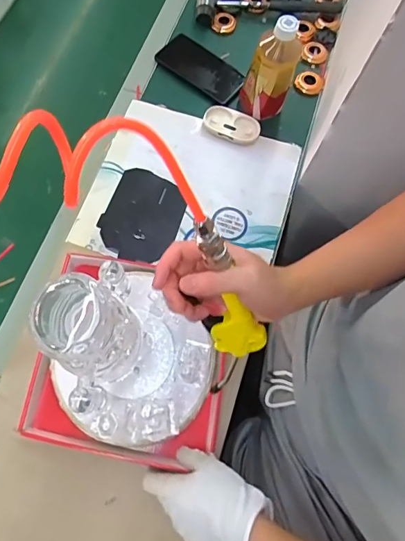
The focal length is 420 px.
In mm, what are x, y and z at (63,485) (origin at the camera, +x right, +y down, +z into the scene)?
(-177, 258, 561)

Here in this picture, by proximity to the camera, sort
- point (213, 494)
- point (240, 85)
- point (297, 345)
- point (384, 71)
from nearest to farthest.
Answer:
point (384, 71)
point (213, 494)
point (297, 345)
point (240, 85)

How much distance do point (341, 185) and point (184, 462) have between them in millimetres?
445

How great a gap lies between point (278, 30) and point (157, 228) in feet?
1.08

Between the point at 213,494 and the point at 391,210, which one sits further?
the point at 213,494

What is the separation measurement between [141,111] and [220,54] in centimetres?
20.2

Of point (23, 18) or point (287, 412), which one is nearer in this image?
point (287, 412)

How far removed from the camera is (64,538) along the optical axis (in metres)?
0.55

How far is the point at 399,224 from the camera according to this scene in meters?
0.40

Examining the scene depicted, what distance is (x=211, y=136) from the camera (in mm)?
683

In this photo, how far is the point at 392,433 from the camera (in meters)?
0.36

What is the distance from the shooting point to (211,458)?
1.708 feet

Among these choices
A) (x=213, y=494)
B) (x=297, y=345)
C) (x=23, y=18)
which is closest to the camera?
(x=213, y=494)

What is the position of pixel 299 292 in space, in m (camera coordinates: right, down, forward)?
(0.086, 0.014, 0.403)

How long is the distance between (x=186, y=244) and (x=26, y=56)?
780 mm

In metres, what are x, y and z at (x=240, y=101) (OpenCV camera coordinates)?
(0.065, -0.303, 0.711)

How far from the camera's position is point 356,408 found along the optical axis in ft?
1.33

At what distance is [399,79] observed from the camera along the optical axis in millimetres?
448

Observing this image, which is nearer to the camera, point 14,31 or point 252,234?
point 252,234

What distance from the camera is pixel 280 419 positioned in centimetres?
55.7

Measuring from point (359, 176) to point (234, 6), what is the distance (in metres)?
0.42

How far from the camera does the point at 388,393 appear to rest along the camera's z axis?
1.201ft

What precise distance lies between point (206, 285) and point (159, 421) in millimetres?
177
